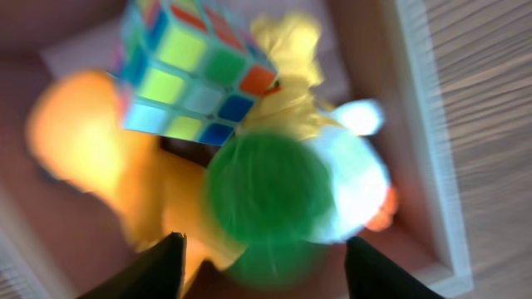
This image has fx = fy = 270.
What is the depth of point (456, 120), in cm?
20.3
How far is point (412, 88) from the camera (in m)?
0.115
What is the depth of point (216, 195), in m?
0.126
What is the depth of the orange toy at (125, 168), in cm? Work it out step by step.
True size ~ 14.0 cm
Opposite edges: (47, 92), (225, 267)
Apparent size = sqrt((225 - 47)**2 + (267 - 92)**2) = 250 px
Distance from the camera = focal length * true size / apparent size = 270 * 14.0 / 250 = 15.1 cm
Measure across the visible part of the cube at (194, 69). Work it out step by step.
True size ~ 7.5 cm
Opposite edges: (116, 54), (271, 84)
Apparent size = sqrt((271 - 116)**2 + (84 - 54)**2) = 158 px
